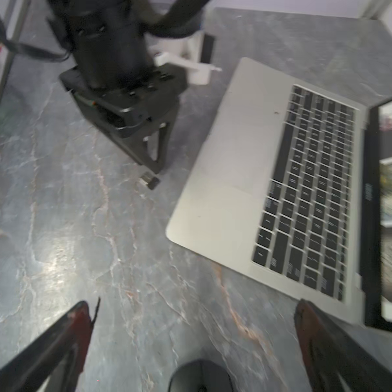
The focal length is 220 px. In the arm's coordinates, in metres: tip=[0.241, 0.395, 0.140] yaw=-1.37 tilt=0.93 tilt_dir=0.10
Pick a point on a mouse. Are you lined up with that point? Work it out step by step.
Mouse: at (199, 376)
Where the gripper would land if it went straight down: (174, 311)
Gap right in the picture ≈ 0.021 m
Gap up in the picture ≈ -0.043 m
Picture right, in the arm's axes = (cos(yaw), sin(yaw)) = (cos(-1.37), sin(-1.37)) = (0.199, -0.980)
Picture up, in the arm's axes = (-sin(yaw), cos(yaw)) = (0.980, 0.199)
Move = gap right × picture right + gap up × picture up = 0.021 × (0.199, -0.980) + (-0.043) × (0.980, 0.199) = (-0.038, -0.029) m
Target = tip + move = (0.241, 0.395) + (-0.038, -0.029) = (0.203, 0.366) m
Distance to move = √((-0.038)² + (-0.029)²) = 0.048 m
Lined up (within 0.02 m)? 0.048 ≥ 0.02, so no
